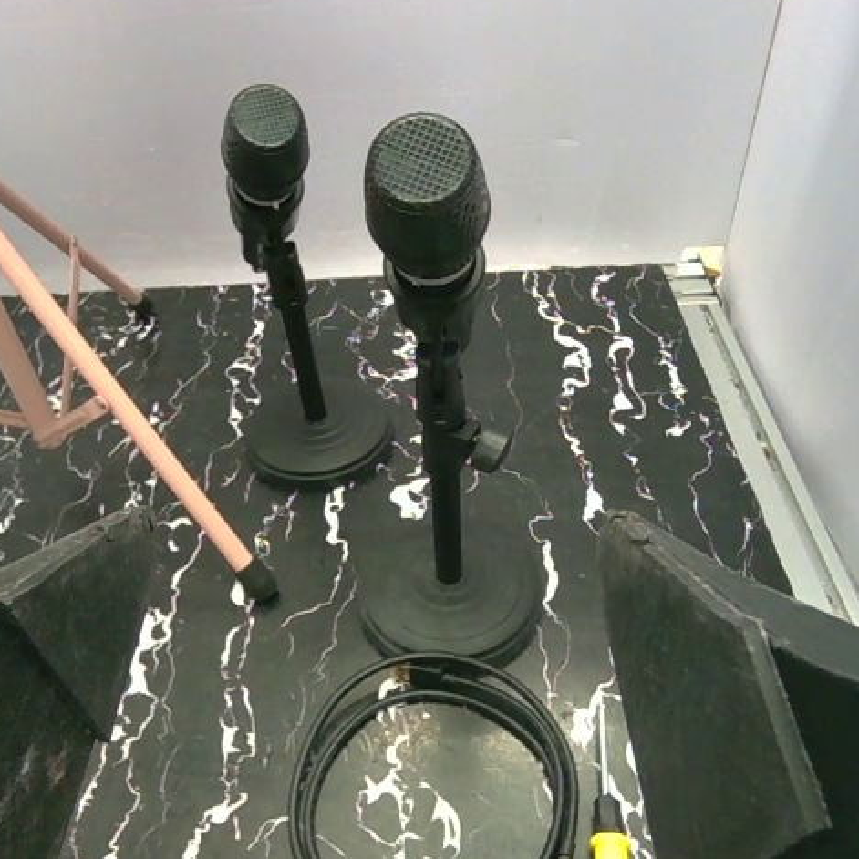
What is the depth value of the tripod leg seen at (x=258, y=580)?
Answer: The camera is 48.9 cm from the tripod leg seen at (x=258, y=580).
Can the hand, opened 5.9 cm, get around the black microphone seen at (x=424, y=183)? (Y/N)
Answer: Y
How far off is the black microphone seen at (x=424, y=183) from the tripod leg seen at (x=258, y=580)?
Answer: Roughly 31.0 cm.
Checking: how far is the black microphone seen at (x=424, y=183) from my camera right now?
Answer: That's 25.1 cm.
